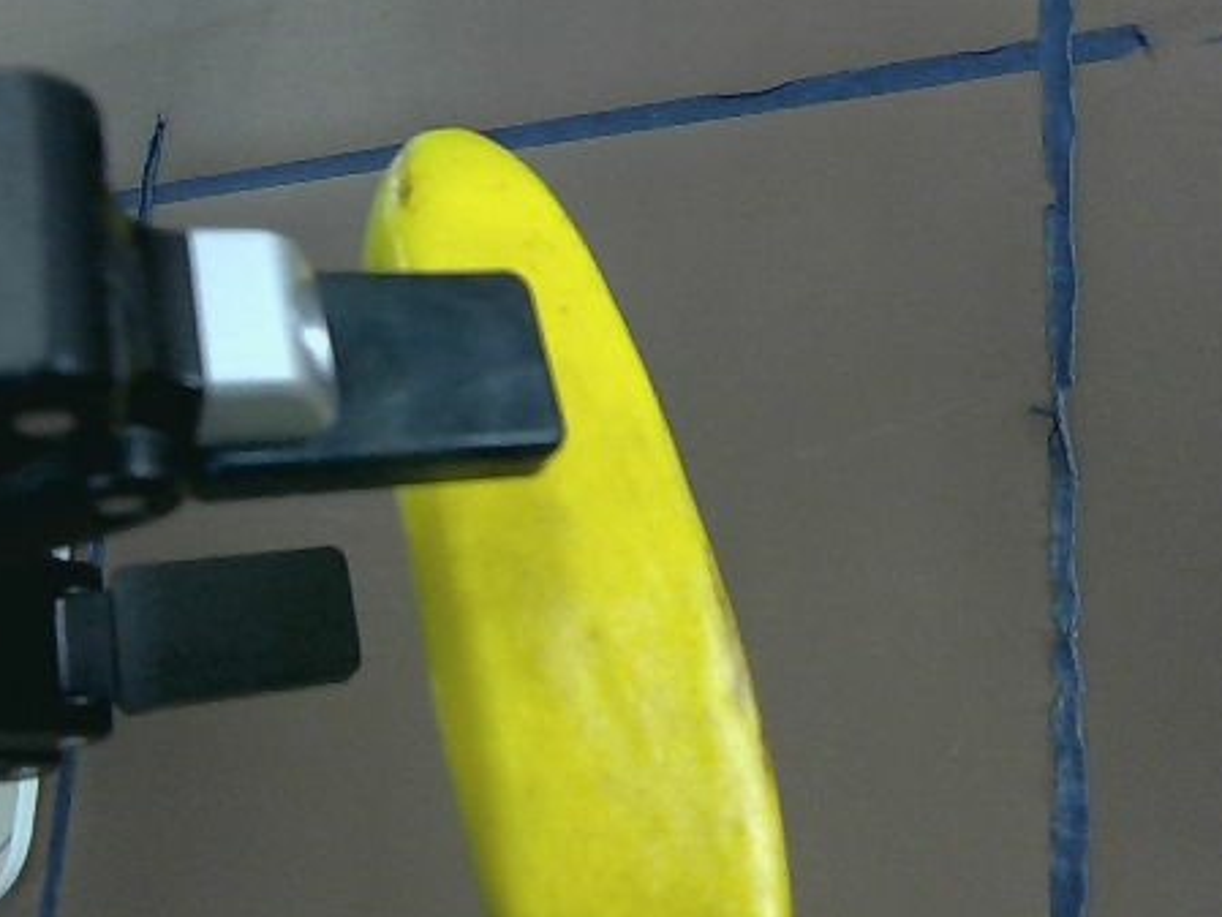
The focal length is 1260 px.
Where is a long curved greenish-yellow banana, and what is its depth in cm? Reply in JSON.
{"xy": [591, 684], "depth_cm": 13.0}
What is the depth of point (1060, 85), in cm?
37.9
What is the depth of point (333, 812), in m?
0.462
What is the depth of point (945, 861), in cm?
35.0
